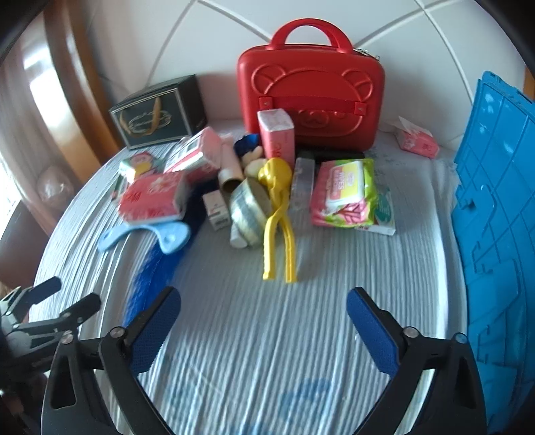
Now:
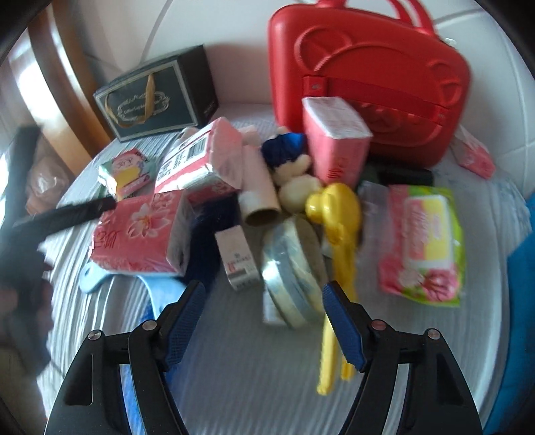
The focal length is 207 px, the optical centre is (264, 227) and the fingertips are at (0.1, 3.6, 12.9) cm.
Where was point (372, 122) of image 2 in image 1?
[308, 122]
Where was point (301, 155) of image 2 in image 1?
[257, 146]
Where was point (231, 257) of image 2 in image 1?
[212, 206]
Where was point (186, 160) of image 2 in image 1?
[185, 153]
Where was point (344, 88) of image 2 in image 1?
[284, 102]
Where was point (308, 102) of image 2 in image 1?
[259, 113]
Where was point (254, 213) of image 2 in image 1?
[227, 182]
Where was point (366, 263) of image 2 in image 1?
[303, 209]
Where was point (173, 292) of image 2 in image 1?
[173, 230]
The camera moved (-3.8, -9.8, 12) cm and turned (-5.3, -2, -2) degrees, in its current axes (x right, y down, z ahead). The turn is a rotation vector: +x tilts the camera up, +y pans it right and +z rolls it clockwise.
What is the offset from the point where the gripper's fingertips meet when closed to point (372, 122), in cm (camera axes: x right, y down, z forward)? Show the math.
Same point in image 1: (308, 122)
Lens distortion: too large to triangulate
Depth by eye ≈ 22.4 cm
Right of the camera ≈ 14.6 cm
Down from the camera ≈ -14.1 cm
Offset = (right, down, depth) - fingertips = (14.6, -14.1, 22.4) - (0.1, 3.6, 12.9) = (14.5, -17.7, 9.5) cm
Between the fingers? no
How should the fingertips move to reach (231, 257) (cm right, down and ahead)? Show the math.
Same point in image 1: (212, 206)
Lens distortion: small
Without the rotation = (212, 206) rotated by (5.3, 2, 2) degrees = (220, 185)
Parallax in y = 185 - 257 = -72 px
Pixels from centre = 185 - 227 = -42 px
Depth = (focal length × move down - pixels from centre × move ahead) / parallax = (207 × (-9.8) - (-42) × 12) / (-72) = (-2028.6 - (-504)) / (-72) = -1524.6 / (-72) = 21.2 cm
Right of the camera = (x - centre x) × depth / focal length = (231 - 264) × 21.2 / 207 = -3.4 cm
Down from the camera = (y - centre y) × depth / focal length = (257 - 227) × 21.2 / 207 = 3.1 cm
Offset = (right, down, depth) - fingertips = (-3.4, 3.1, 21.2) - (0.1, 3.6, 12.9) = (-3.5, -0.5, 8.3) cm
Between the fingers? no
